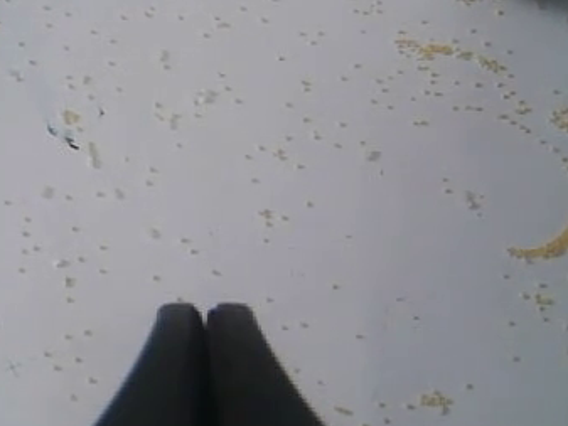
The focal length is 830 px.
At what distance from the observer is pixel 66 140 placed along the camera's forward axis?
287 millimetres

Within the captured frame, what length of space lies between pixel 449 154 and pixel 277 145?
61 mm

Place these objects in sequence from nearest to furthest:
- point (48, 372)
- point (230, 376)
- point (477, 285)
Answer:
point (230, 376) < point (48, 372) < point (477, 285)

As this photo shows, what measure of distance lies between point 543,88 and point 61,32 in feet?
0.582

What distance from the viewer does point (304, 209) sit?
29.1cm

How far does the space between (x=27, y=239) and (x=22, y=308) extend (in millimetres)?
23

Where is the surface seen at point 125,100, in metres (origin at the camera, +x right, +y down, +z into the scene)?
(-0.057, -0.041, 0.293)

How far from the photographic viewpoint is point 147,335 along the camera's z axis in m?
0.274

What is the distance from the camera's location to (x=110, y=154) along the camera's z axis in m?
0.287

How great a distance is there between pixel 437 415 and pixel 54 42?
0.602ft

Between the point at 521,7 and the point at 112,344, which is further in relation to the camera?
the point at 521,7

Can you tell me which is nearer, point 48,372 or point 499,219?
point 48,372

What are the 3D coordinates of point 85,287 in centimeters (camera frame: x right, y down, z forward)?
(-6.7, 2.5, 27.6)

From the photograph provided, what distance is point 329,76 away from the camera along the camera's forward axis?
11.98 inches

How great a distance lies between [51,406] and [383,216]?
128 millimetres

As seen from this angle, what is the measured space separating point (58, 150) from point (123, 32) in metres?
0.051

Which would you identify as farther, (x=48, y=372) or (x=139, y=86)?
(x=139, y=86)

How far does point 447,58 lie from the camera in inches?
12.26

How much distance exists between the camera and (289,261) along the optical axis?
0.938 feet

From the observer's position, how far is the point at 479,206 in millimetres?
299

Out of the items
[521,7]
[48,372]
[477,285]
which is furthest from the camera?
[521,7]

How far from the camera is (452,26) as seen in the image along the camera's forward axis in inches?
12.40

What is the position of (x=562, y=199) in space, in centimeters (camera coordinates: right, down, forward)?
(9.6, -0.5, 30.3)
